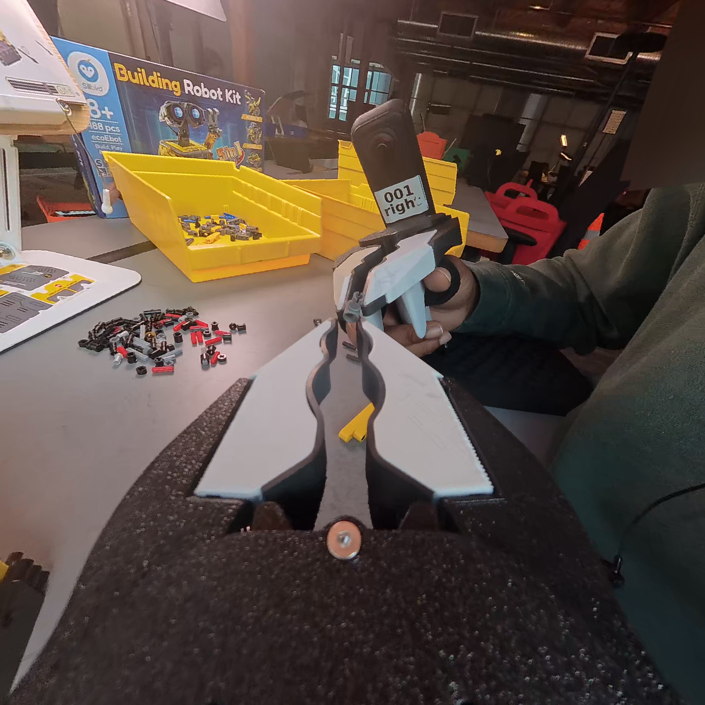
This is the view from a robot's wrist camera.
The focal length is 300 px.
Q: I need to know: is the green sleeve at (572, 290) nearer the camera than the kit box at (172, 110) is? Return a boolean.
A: True
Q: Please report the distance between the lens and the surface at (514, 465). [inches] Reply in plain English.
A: The surface at (514, 465) appears at a camera distance of 2.7 in.
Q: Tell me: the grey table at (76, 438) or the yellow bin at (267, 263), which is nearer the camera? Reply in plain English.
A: Comparing the grey table at (76, 438) with the yellow bin at (267, 263), the nearer to the camera is the grey table.
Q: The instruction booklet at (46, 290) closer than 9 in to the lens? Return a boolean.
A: False
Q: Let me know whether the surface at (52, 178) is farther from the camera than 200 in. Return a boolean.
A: False
